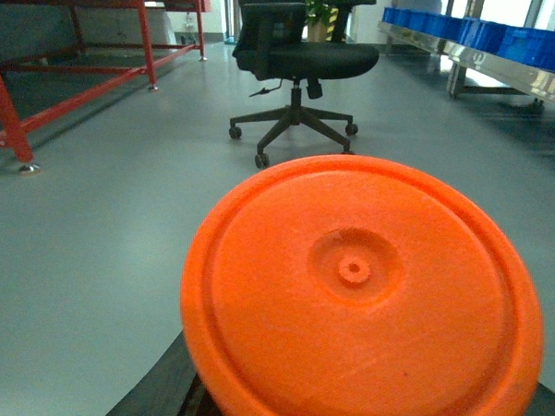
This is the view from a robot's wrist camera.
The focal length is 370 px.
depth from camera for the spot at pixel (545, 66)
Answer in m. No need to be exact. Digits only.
1.57
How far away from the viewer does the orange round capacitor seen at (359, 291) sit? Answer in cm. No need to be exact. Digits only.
6
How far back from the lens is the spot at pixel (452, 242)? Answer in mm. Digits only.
63
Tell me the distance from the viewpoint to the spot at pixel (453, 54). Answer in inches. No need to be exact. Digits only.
89
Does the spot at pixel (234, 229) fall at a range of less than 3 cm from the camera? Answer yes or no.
no
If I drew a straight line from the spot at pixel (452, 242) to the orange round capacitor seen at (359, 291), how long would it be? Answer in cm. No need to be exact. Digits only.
2
